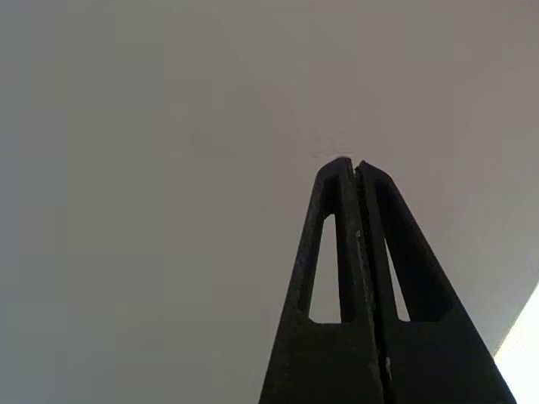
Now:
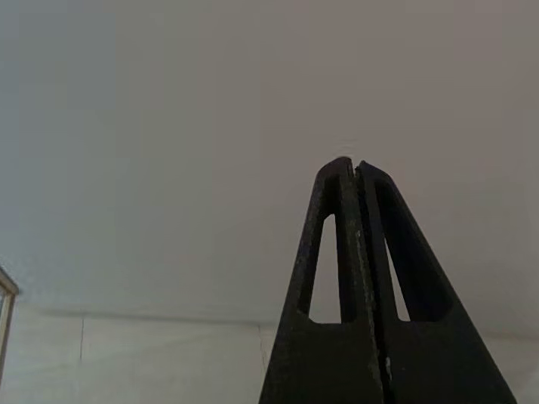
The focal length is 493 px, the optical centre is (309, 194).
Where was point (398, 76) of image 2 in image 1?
[226, 319]
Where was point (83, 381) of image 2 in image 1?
out of view
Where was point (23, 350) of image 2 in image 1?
out of view
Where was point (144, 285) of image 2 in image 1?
out of view
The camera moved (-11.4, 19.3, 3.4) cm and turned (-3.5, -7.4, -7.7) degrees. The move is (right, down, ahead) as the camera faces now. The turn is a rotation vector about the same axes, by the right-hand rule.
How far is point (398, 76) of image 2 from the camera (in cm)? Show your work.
Match in image 1: (226, 319)
Lens distortion: small
Corrected for the turn = (226, 319) rotated by (3.5, 7.4, 7.7) degrees = (277, 278)
Parallax in y = 278 - 76 = 202 px
Pixels from centre = 278 - 194 = 84 px
Depth = (focal length × move down - pixels from centre × move ahead) / parallax = (493 × 19.3 - 84 × 3.4) / 202 = (9514.9 - 285.6) / 202 = 9229.3 / 202 = 45.7 cm
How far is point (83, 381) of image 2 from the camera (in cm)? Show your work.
Match in image 1: out of view, so can't triangulate
Depth ≈ 78.0 cm
